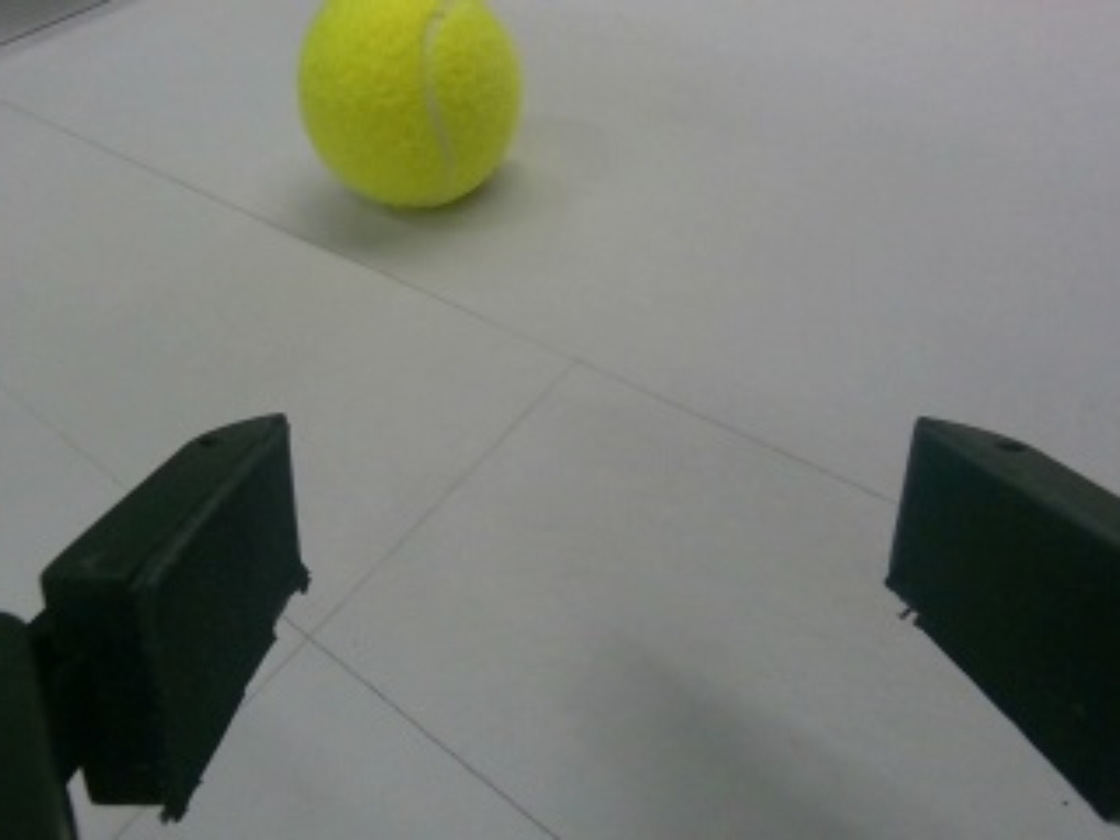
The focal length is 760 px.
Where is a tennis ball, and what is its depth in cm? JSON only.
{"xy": [407, 68], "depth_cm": 20.2}
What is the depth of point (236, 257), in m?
0.239
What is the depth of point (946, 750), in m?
0.127
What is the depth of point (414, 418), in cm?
18.7
